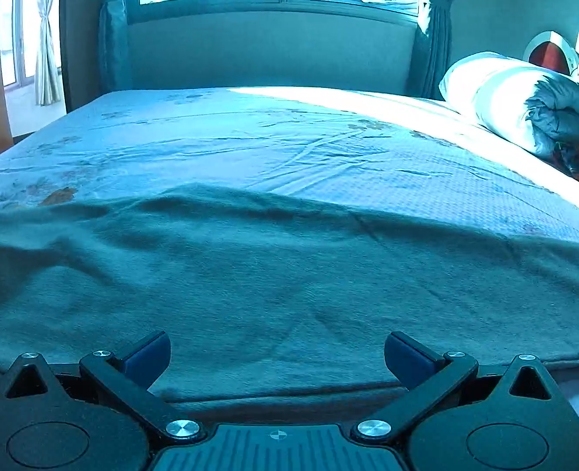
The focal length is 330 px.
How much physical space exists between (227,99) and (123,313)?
85.1 cm

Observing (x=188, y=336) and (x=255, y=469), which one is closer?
(x=255, y=469)

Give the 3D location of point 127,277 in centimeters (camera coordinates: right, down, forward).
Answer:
(-11.6, 2.9, 21.3)

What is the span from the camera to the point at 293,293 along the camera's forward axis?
21.2cm

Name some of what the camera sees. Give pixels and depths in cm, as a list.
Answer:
- rolled quilt [532,97]: 60.8 cm
- pale floral bedsheet [279,140]: 52.1 cm
- green fleece pants [279,268]: 22.9 cm

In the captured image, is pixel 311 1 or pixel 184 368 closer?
pixel 184 368

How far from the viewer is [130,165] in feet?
1.466

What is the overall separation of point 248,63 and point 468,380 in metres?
1.728

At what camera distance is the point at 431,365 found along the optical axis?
95 mm

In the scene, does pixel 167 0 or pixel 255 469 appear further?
pixel 167 0

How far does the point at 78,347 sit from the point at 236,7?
1762mm

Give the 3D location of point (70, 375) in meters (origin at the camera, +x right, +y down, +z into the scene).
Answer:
(-0.065, 0.040, 0.074)

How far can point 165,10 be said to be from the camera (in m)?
1.332

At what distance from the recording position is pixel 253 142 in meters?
0.514

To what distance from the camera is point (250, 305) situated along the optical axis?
0.201 m

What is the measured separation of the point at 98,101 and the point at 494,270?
1279mm

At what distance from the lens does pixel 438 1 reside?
4.248ft

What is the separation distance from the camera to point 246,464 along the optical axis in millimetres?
49
